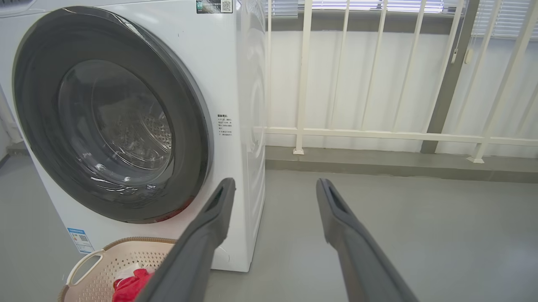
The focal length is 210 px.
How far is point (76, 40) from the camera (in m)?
0.382
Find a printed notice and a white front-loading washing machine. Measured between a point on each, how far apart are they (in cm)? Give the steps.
Printed notice: at (223, 121), depth ≈ 44.6 cm
White front-loading washing machine: at (131, 76), depth ≈ 44.0 cm
Offset across the image ≈ 21.9 cm
Depth offset = 44.6 − 44.0 = 0.6 cm
Total distance = √(offset across the image² + depth offset²) = √(21.9² + 0.6²) = 21.9 cm
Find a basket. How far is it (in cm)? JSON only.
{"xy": [144, 250], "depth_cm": 62.0}
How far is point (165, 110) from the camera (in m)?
0.430
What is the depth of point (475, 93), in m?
1.211
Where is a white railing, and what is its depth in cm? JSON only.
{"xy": [482, 139], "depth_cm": 124.7}
